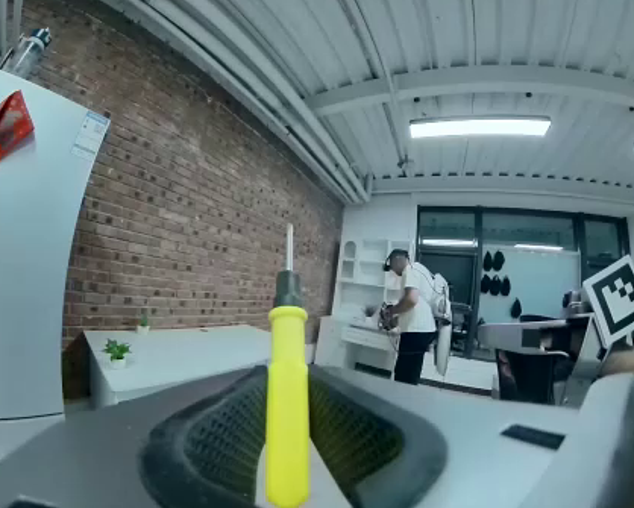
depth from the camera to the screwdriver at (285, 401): 0.091 meters
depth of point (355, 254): 3.143 meters
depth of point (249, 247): 1.795 meters
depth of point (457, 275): 3.095 meters
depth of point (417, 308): 1.746 meters
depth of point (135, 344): 0.801 meters
